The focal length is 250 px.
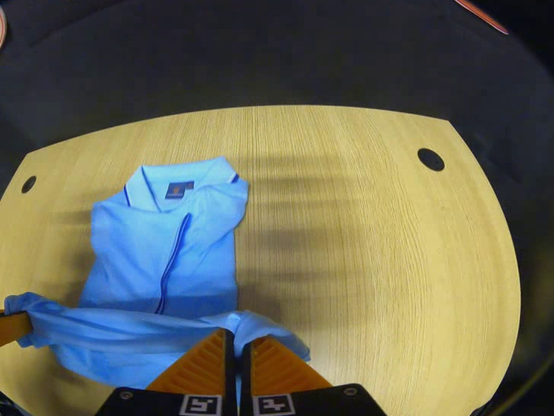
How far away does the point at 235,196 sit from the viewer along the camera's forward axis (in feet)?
0.978

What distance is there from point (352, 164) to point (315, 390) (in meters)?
0.348

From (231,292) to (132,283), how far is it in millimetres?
118

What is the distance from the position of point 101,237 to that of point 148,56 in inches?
13.15

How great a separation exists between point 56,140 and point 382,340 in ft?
2.552

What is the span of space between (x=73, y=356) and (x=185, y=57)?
491 mm

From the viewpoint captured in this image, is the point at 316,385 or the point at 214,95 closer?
the point at 316,385

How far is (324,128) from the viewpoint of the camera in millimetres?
413

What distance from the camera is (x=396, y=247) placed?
28.0 centimetres

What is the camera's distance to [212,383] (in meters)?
0.074

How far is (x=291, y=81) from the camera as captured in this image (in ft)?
1.269

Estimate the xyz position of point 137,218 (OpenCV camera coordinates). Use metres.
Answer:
(-0.181, 0.013, 0.281)

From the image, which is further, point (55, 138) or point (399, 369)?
point (55, 138)

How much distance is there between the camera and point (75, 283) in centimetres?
23.7

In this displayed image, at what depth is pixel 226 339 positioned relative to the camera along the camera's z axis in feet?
0.377

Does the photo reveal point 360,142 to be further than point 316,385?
Yes

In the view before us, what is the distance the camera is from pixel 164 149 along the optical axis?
38.9 cm

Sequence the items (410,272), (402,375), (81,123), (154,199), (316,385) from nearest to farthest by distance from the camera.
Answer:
1. (316,385)
2. (402,375)
3. (410,272)
4. (154,199)
5. (81,123)

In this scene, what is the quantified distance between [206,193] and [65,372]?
35.5 cm

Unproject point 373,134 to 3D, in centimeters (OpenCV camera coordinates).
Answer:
(18.1, -15.3, 40.7)

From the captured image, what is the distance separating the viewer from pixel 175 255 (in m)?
0.256

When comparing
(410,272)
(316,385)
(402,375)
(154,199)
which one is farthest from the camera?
(154,199)

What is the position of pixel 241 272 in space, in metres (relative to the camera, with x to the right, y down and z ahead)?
(-0.038, 0.082, 0.262)
